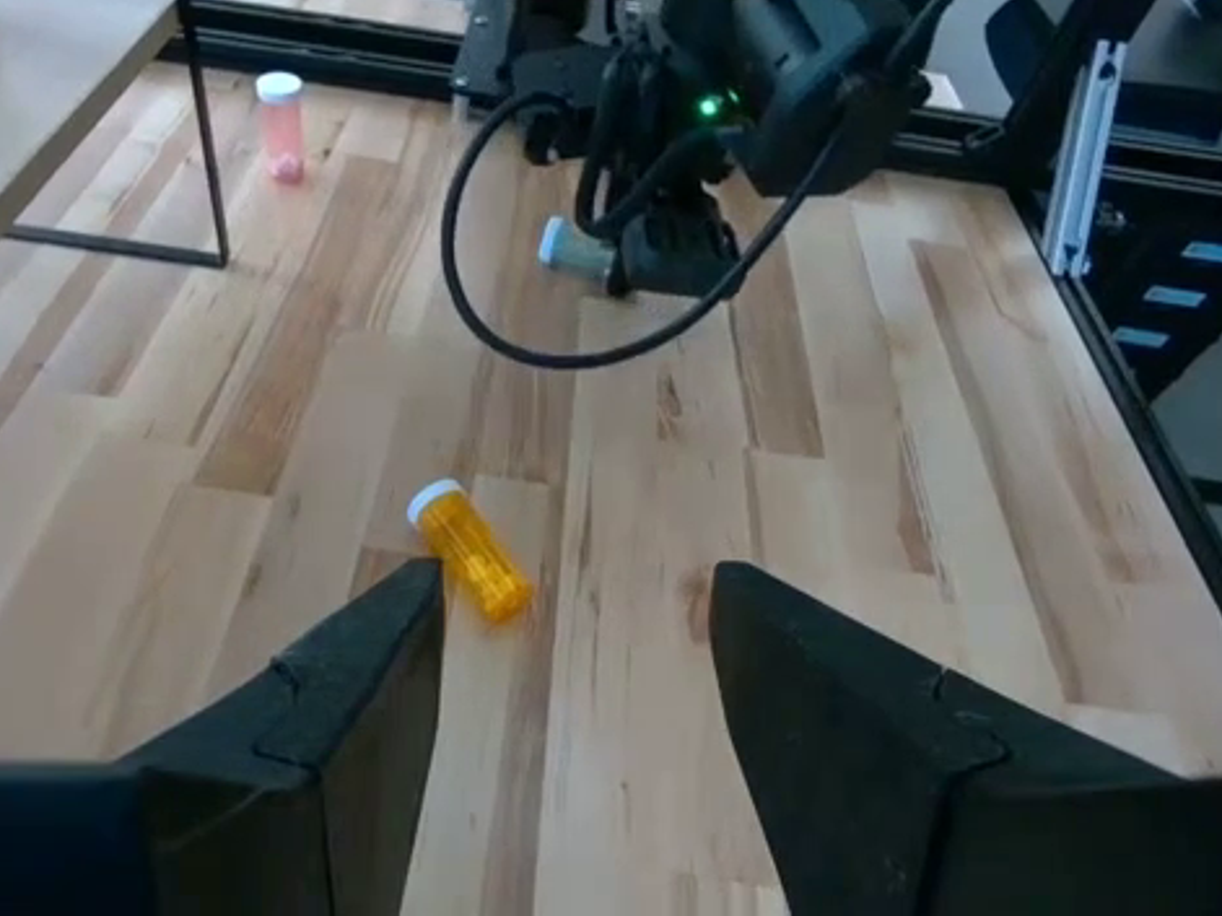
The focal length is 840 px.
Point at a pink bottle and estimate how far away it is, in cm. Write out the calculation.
Position in the image: (278, 84)
Edges: (279, 73), (283, 182)
Size in the image = √((283 - 279)² + (182 - 73)²) = 109 px
True size ≈ 6.4 cm
Distance = focal length × true size / size in the image = 840 × 6.4 / 109 = 49.3 cm
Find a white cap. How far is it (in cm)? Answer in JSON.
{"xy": [444, 486], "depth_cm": 35.9}
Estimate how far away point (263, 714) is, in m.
0.065
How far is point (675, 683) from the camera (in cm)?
33.7
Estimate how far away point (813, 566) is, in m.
0.382
